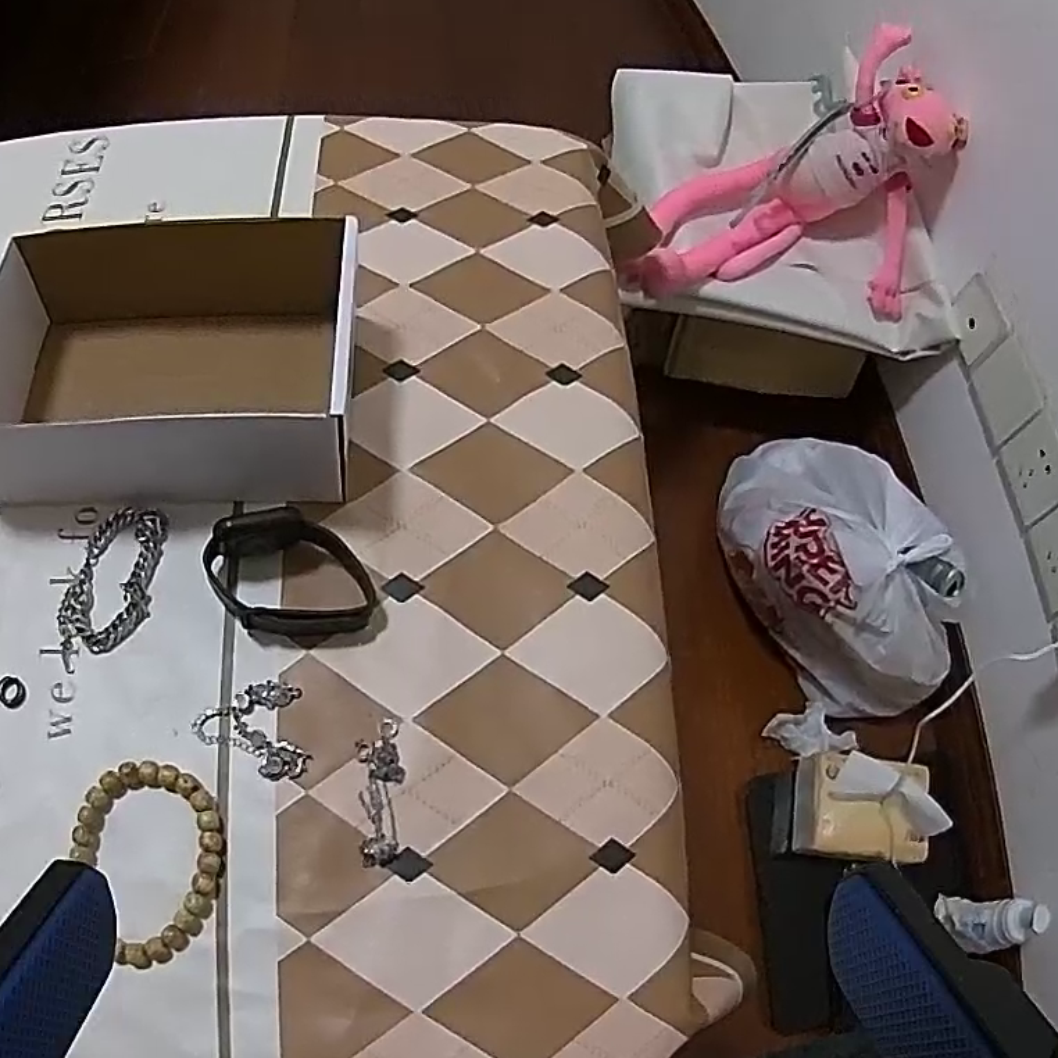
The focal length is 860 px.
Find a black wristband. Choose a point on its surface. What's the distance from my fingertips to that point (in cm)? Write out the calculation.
Where the fingertips would meet: pixel (478, 861), depth ≈ 12.9 cm
Black wristband: pixel (272, 529), depth ≈ 35.3 cm
Ahead = object depth - fingertip depth = 35.3 - 12.9 = 22.4 cm
Right of the fingertips ≈ -8.4 cm
Down from the fingertips ≈ -7.7 cm
Total distance = sqrt(ahead^2 + right^2 + down^2) = sqrt(22.4^2 + (-8.4)^2 + (-7.7)^2) = 25.1 cm
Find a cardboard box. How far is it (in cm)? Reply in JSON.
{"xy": [165, 360], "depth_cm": 40.6}
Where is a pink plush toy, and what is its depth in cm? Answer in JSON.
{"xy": [897, 122], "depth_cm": 66.6}
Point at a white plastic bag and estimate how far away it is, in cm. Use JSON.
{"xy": [821, 529], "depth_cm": 70.7}
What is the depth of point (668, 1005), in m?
0.32
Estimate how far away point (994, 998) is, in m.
0.07
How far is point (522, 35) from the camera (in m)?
1.27
